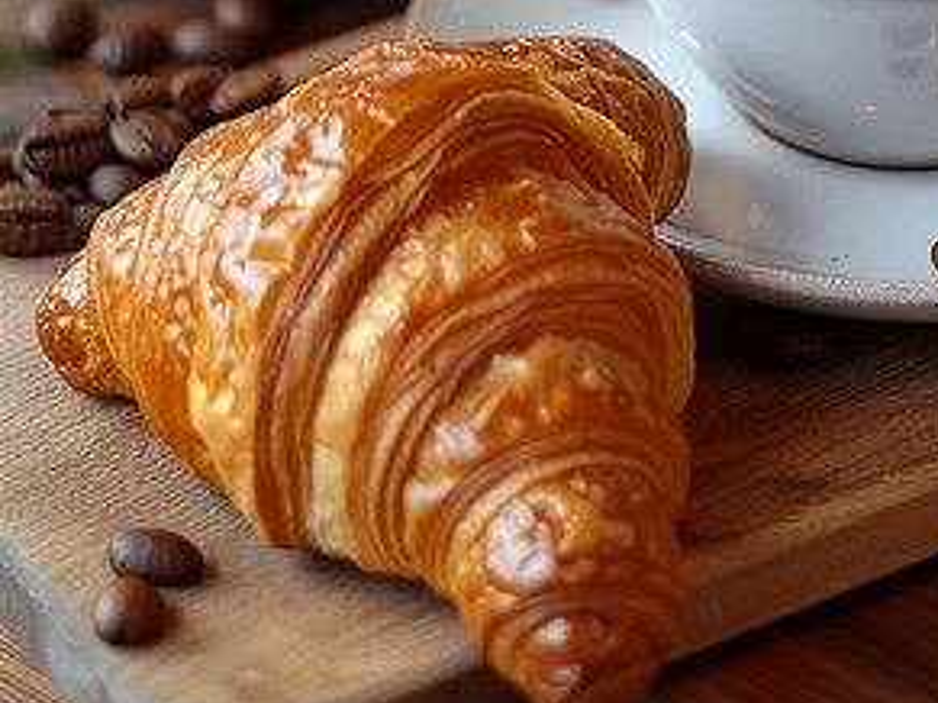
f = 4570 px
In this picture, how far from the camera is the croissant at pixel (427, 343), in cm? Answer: 59.2 cm
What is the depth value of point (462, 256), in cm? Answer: 59.5 cm
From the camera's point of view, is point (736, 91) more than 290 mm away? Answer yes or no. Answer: yes
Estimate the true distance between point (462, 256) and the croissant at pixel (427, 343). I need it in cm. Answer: 1.2 cm
